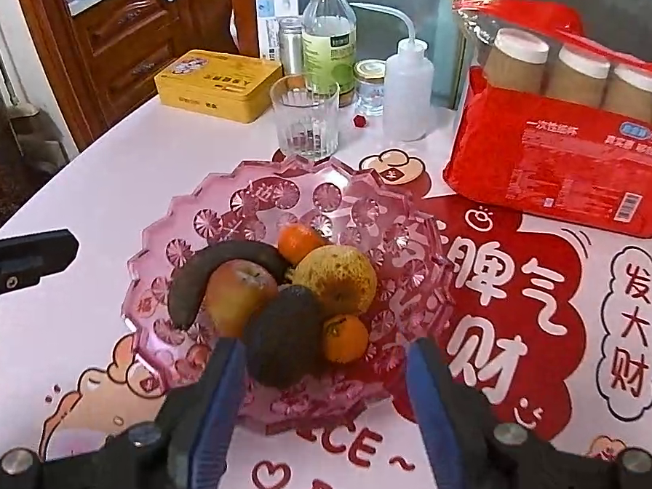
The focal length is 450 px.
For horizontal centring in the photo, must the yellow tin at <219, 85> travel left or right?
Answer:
right
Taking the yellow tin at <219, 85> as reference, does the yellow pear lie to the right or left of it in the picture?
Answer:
right
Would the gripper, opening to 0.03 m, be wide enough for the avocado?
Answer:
No
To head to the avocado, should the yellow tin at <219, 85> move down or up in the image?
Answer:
down
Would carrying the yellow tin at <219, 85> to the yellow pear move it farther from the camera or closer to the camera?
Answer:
closer
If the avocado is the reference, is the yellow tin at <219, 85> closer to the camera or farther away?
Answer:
farther
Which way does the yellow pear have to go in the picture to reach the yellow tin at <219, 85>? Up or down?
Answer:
up
